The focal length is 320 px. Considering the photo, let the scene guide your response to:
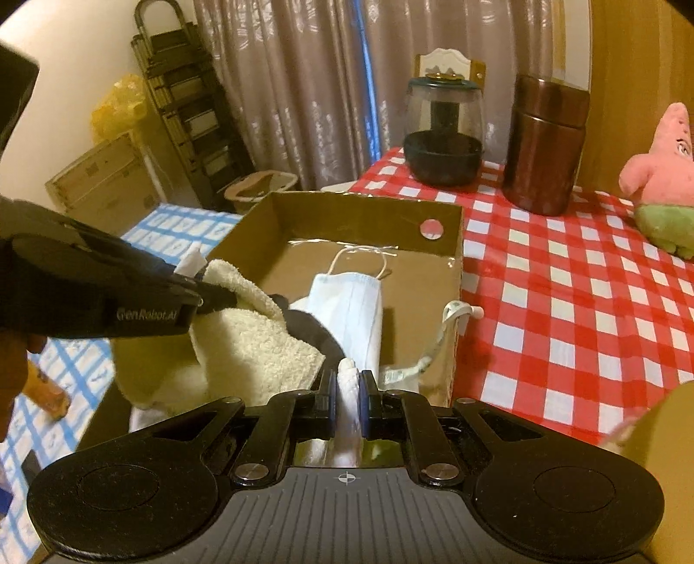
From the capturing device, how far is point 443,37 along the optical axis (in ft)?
3.102

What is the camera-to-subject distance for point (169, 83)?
135.0cm

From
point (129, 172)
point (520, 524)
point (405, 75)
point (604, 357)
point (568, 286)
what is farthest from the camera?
point (405, 75)

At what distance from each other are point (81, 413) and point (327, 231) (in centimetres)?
71.4

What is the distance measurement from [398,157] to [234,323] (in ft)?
1.607

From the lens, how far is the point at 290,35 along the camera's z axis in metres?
1.208

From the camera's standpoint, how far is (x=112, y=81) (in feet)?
3.579

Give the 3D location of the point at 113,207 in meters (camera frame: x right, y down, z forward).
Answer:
(-0.966, -0.388, 1.051)

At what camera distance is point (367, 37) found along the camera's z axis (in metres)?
1.082

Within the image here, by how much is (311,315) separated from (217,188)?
6.295ft

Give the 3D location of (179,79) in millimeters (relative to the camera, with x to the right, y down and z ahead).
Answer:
(-988, -1308, 1399)

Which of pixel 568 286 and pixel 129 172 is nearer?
pixel 568 286

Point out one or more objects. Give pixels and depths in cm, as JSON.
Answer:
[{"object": "towel", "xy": [256, 347], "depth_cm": 16.9}]

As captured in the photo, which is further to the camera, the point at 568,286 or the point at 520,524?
the point at 568,286

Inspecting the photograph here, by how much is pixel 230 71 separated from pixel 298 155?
0.725 meters

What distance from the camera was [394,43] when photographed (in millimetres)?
1066

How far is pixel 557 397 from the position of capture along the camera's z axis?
0.212 meters

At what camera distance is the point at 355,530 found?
0.042 m
